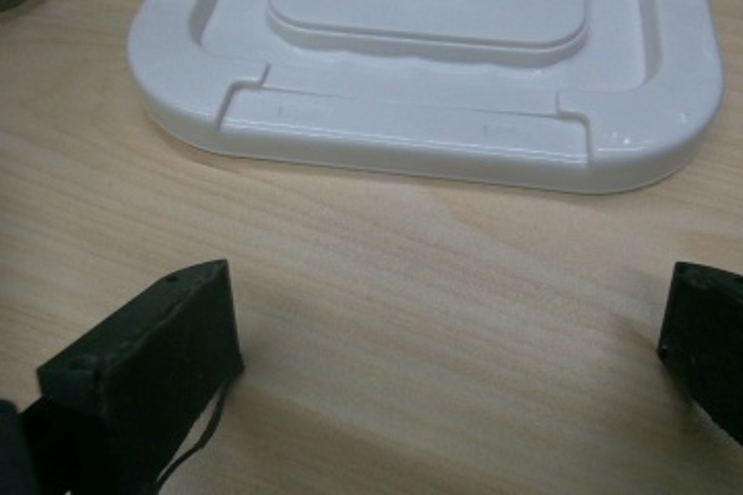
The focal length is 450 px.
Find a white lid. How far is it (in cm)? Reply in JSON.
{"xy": [535, 93], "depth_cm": 12.5}
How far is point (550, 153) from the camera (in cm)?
11.0
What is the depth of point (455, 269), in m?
0.107
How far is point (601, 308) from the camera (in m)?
0.102
